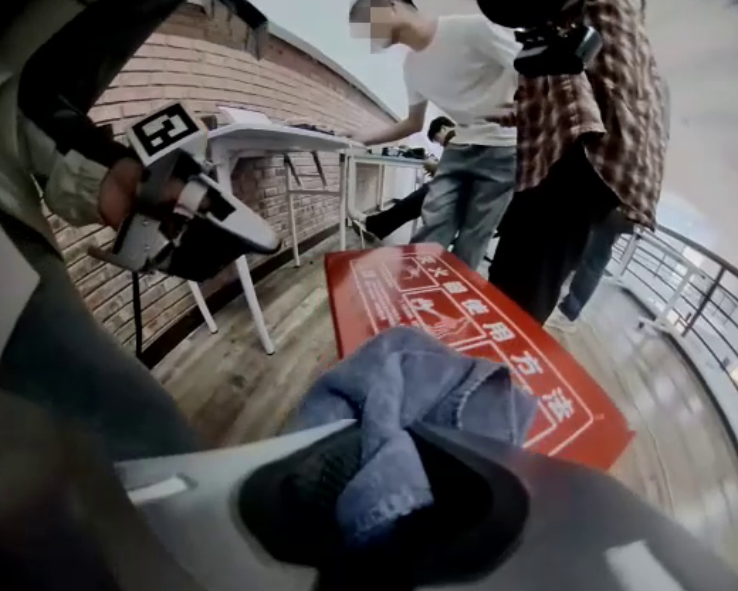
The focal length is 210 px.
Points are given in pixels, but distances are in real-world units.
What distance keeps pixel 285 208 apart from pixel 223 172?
1041 millimetres

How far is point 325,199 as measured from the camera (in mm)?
1893

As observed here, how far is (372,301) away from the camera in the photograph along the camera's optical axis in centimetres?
21.3

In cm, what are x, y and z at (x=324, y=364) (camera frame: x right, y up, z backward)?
(-17.7, -26.5, -80.4)

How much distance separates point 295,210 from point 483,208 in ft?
4.25

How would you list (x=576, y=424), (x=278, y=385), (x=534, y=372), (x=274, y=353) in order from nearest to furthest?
(x=576, y=424) < (x=534, y=372) < (x=278, y=385) < (x=274, y=353)

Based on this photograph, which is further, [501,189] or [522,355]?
[501,189]

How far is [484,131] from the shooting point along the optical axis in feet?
2.16

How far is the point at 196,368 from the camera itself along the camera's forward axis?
744 millimetres

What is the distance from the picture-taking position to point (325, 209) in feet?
6.34

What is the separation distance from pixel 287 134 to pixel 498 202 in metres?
0.79

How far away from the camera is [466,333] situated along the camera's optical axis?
0.17 metres

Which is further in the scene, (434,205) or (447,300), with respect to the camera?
(434,205)

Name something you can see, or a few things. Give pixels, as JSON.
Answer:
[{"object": "bunched blue woven cloth", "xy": [410, 394]}]

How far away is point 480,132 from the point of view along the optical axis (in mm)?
673

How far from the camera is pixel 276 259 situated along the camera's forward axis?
4.776ft

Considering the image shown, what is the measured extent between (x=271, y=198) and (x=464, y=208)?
1152 millimetres

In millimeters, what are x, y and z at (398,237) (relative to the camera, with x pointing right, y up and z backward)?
(294, 598, -2179)
